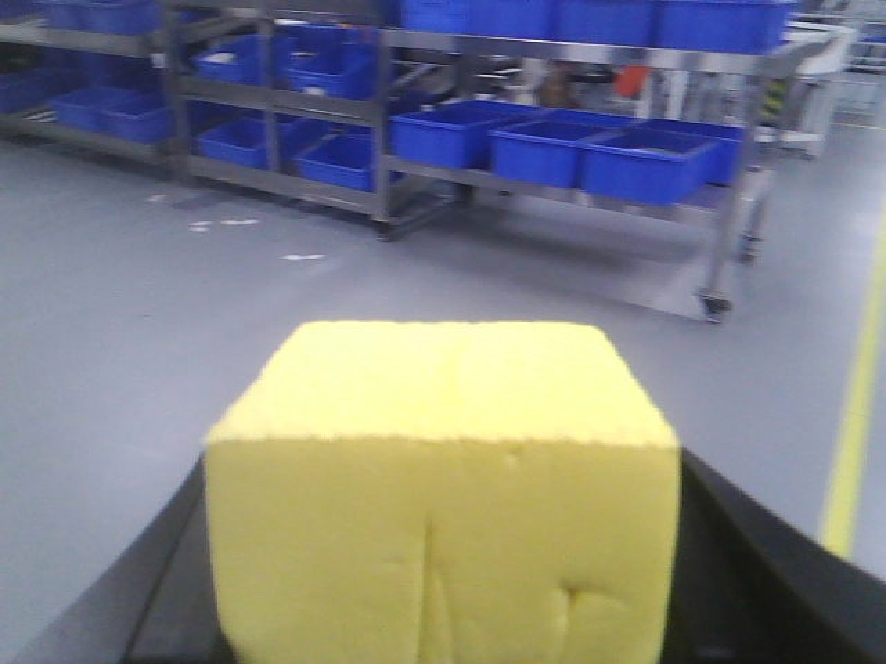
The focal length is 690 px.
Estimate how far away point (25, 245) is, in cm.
281.1
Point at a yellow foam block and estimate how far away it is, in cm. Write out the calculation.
Position in the image: (447, 491)
Edge pixels: (208, 493), (677, 493)
Size in the image = 677 - 208 = 469 px
Physical size ≈ 5.4 cm
Distance from the camera = focal length * physical size / size in the image = 690 * 5.4 / 469 = 7.9 cm
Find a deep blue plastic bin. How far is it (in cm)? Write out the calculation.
Position in the image: (598, 21)
Edge pixels: (555, 22), (654, 22)
Size in the image = 654 - 555 = 99 px
Physical size ≈ 28.0 cm
Distance from the camera = focal length * physical size / size in the image = 690 * 28.0 / 99 = 195.2 cm
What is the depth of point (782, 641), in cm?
7.8
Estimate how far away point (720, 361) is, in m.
2.09
